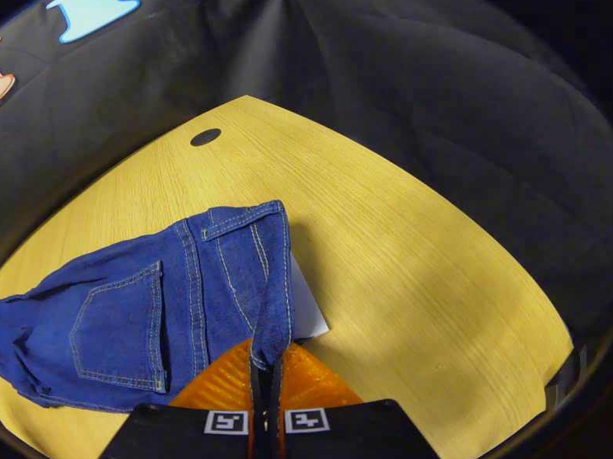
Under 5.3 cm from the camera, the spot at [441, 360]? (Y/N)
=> N
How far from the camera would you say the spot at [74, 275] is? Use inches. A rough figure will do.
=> approx. 7 in
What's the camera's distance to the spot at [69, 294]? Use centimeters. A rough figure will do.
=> approx. 17 cm
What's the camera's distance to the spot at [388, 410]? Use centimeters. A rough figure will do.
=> approx. 6 cm
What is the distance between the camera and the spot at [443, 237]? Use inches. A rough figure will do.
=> approx. 8 in
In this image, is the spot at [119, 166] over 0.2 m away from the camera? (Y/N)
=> Y
